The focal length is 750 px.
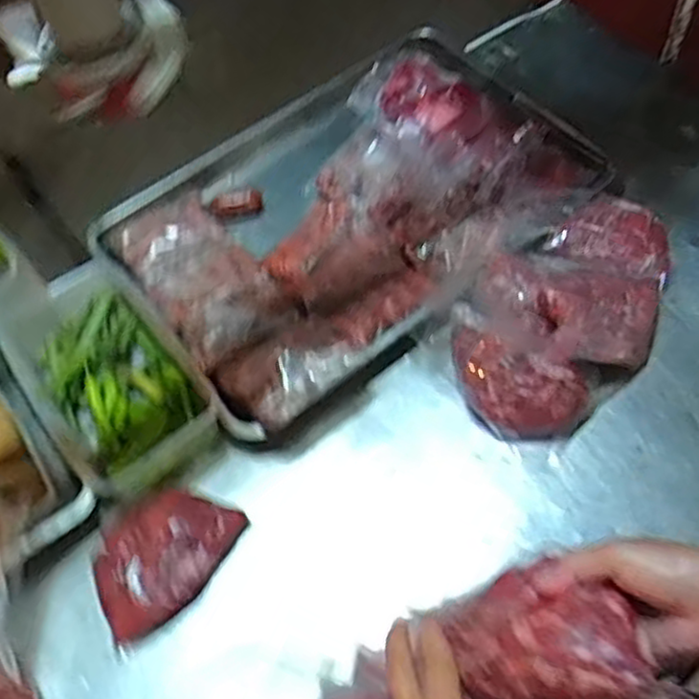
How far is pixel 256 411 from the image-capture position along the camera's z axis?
0.78m

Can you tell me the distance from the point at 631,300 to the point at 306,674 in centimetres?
50.3

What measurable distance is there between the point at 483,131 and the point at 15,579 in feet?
2.47

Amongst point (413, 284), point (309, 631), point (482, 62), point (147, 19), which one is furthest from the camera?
point (482, 62)

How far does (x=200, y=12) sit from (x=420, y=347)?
3.840 ft

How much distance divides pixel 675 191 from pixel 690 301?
161 mm

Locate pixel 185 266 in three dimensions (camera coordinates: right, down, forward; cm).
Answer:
(-20.4, -10.3, 92.5)

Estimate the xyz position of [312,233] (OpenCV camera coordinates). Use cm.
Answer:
(-4.3, -13.6, 87.0)

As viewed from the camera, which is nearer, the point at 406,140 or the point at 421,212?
the point at 421,212

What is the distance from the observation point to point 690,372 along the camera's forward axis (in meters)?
0.81

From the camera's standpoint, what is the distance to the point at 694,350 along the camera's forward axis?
0.83 meters

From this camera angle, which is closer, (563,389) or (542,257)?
(563,389)

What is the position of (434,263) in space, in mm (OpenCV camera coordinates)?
(98, -99, 865)

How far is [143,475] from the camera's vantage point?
0.76 meters

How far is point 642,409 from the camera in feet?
2.61

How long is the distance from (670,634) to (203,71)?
1.64 metres

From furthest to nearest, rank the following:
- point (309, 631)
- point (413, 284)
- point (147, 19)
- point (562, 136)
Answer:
point (562, 136)
point (413, 284)
point (309, 631)
point (147, 19)

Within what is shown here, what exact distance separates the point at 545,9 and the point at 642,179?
36.1 centimetres

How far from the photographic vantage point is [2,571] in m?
0.68

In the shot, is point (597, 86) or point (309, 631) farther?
point (597, 86)

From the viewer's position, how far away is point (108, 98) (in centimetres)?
50.7

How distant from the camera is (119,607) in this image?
2.330 feet

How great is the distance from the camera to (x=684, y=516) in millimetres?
746
